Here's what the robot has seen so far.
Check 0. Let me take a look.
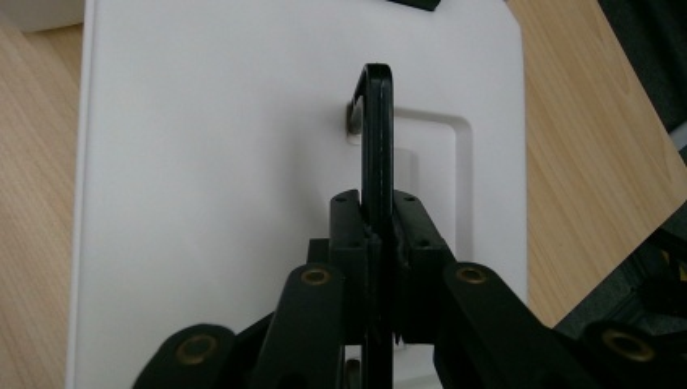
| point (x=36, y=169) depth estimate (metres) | 0.176 |
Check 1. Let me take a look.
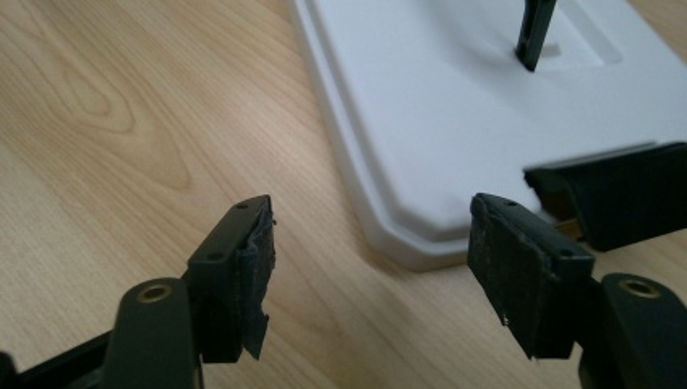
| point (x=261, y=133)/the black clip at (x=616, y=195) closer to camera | black clip at (x=616, y=195) |
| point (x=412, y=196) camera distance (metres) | 0.120 |
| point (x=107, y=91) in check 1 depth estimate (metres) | 0.150 |
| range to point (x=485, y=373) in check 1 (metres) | 0.125 |
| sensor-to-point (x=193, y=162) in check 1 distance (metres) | 0.142 |
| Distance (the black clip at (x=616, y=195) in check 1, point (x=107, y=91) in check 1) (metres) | 0.201 |
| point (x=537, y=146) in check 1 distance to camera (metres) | 0.136 |
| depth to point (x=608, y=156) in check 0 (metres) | 0.296 |
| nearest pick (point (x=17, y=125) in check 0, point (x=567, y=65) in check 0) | point (x=17, y=125) in check 0 |
